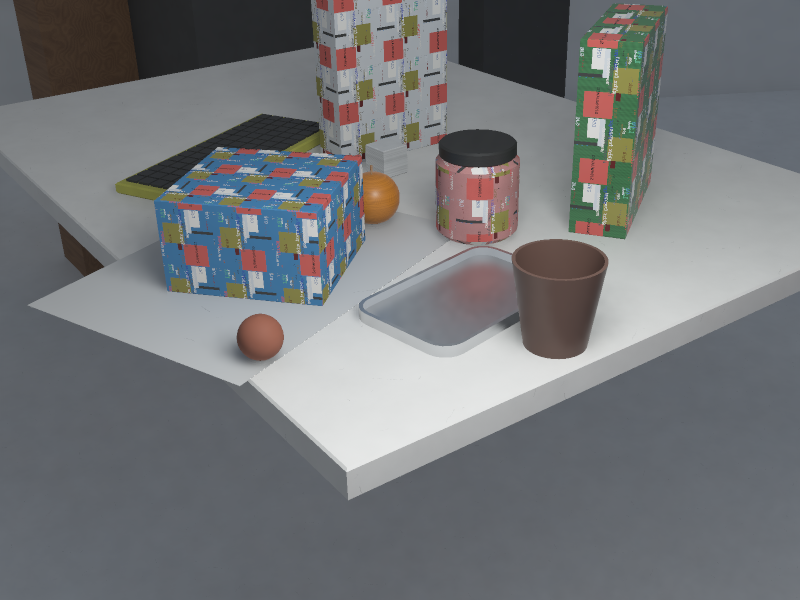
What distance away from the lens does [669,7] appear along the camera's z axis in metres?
4.16

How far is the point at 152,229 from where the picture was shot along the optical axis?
43.28 inches

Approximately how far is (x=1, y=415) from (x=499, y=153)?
168.7 cm

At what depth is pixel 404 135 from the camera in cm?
129.4

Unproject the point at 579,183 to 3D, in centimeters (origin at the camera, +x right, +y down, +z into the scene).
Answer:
(18.8, -12.2, 103.7)

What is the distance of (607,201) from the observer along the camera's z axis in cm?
103.4

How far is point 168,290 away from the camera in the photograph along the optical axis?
963 mm

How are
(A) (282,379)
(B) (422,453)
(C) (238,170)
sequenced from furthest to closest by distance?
(C) (238,170)
(A) (282,379)
(B) (422,453)

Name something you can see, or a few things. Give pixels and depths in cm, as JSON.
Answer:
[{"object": "box", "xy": [616, 118], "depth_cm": 99.2}, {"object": "jar", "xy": [477, 186], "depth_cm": 100.5}]

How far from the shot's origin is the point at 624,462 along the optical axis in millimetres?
2072

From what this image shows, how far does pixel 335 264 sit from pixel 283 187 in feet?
0.29

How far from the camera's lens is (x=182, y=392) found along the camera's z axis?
2347mm

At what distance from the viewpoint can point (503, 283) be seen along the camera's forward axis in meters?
0.96

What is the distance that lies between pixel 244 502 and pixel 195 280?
44.32 inches

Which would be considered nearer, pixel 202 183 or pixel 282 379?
pixel 282 379

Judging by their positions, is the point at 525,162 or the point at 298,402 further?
the point at 525,162

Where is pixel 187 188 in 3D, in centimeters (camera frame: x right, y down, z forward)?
(-20.2, -10.6, 94.4)

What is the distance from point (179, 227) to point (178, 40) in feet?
5.51
